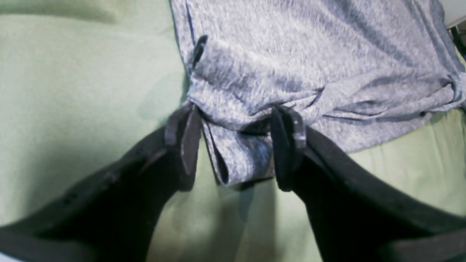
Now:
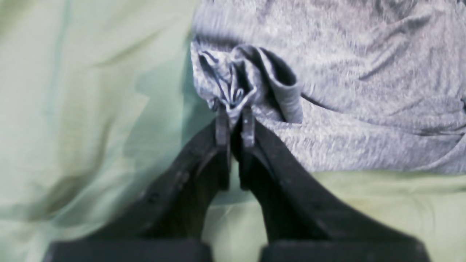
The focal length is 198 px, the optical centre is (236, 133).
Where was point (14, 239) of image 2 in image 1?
out of view
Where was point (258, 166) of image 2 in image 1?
on the gripper
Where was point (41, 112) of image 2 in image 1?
out of view
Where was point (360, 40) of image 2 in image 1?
out of view
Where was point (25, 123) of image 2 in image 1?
out of view
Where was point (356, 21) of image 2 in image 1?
out of view
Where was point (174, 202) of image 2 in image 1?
on the gripper
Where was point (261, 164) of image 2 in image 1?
on the gripper
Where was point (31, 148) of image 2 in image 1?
out of view
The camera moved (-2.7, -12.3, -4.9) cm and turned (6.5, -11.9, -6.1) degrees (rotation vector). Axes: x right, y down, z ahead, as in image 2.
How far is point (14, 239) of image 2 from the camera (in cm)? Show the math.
Match in image 1: out of view, so can't triangulate
Estimated depth ≈ 12.0 cm
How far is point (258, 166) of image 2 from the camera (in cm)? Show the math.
Match in image 1: it moves with the camera, so can't triangulate
Estimated depth ≈ 8.2 cm
